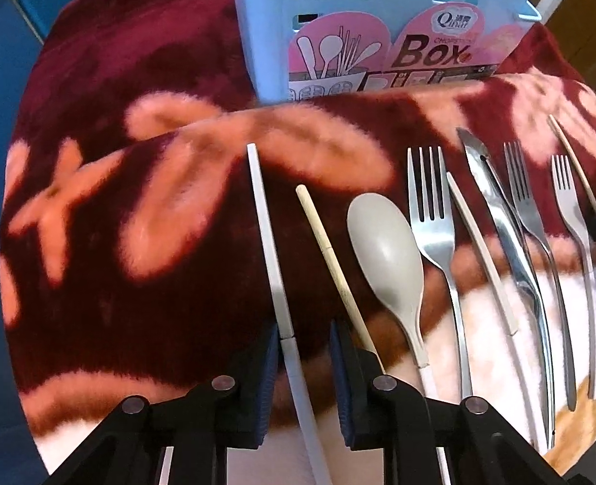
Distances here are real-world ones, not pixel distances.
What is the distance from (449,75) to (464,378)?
178 millimetres

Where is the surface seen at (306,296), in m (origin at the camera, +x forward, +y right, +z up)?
(0.125, 0.004, -0.023)

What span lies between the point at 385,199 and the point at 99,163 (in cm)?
15.6

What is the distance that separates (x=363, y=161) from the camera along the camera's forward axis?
139 mm

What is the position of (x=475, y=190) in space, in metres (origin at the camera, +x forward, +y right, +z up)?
(0.136, 0.093, 0.028)

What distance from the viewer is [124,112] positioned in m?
0.16

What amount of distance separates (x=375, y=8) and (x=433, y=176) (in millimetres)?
83

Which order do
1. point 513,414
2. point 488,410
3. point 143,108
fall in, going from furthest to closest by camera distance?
point 143,108, point 513,414, point 488,410

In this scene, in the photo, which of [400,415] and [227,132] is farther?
[227,132]

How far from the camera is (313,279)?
126mm

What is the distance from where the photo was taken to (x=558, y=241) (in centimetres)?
13.0

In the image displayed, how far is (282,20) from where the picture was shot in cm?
10.0

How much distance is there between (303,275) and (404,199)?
5.9cm

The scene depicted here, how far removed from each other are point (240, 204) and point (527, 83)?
237 millimetres

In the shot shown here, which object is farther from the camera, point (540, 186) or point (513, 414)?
point (540, 186)

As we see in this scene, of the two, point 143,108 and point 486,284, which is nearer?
point 486,284

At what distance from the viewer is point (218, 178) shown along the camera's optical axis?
0.14m

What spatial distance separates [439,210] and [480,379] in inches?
3.35

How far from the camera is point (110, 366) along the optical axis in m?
0.12

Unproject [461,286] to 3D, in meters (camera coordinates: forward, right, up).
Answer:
(0.125, 0.077, -0.020)

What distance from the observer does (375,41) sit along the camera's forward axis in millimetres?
116

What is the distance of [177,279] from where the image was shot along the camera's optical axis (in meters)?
0.13

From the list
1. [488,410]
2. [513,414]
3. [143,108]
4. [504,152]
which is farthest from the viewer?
[143,108]
